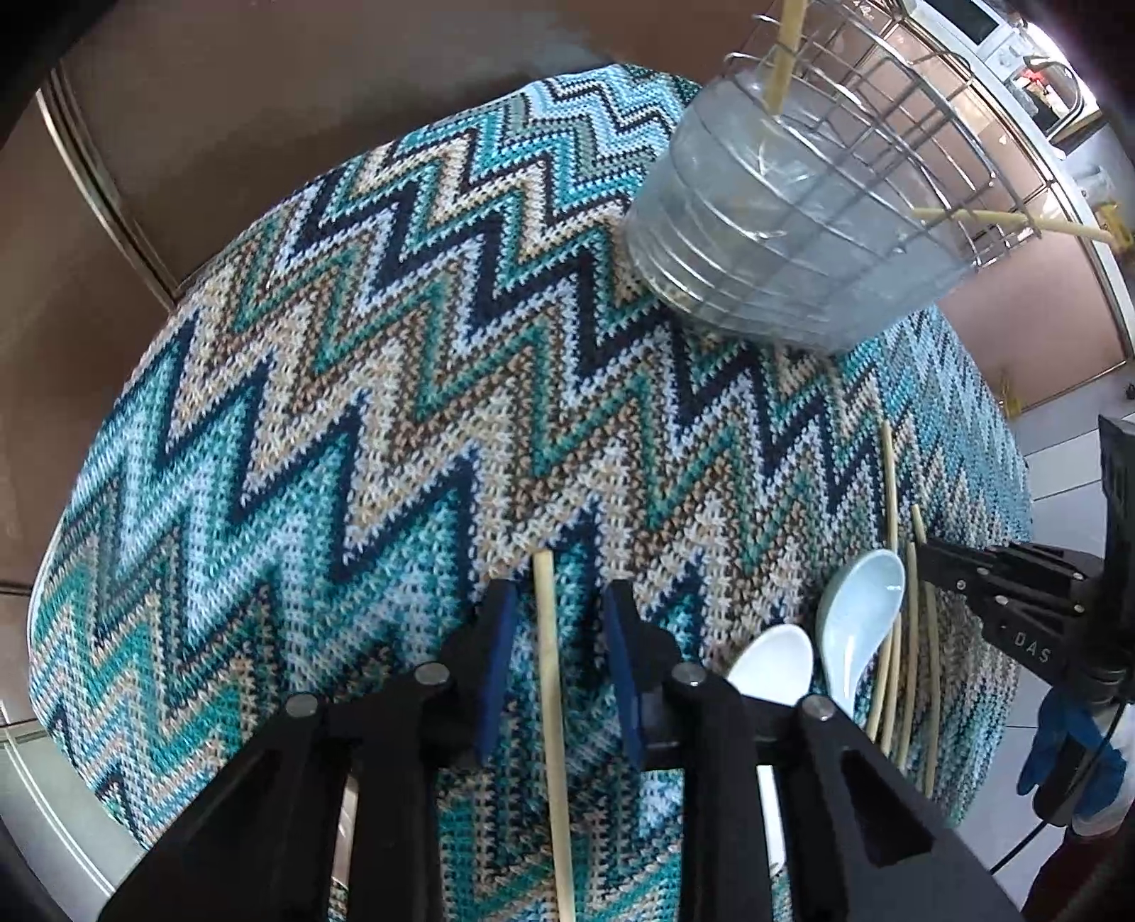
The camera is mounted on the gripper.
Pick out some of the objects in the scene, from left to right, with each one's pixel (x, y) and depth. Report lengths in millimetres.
- zigzag patterned tablecloth: [443, 359], 132 mm
- wooden chopstick: [543, 560], 123 mm
- white spoon: [777, 667], 122 mm
- white spoon: [860, 605], 135 mm
- wooden chopstick: [885, 657], 148 mm

